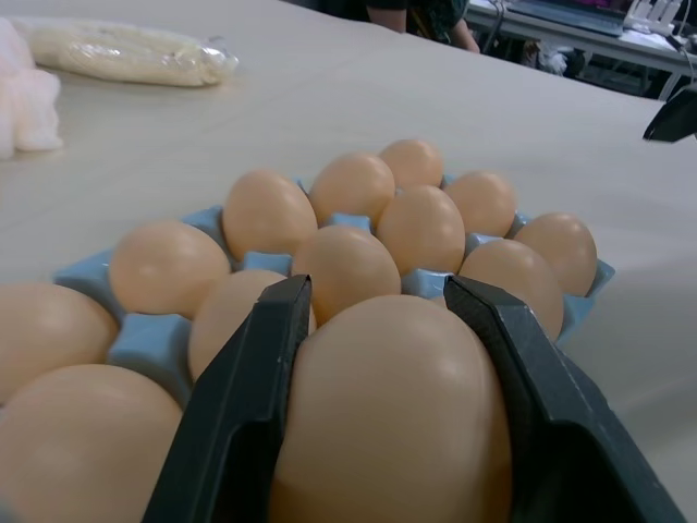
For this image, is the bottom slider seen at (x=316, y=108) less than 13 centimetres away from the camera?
not in the image
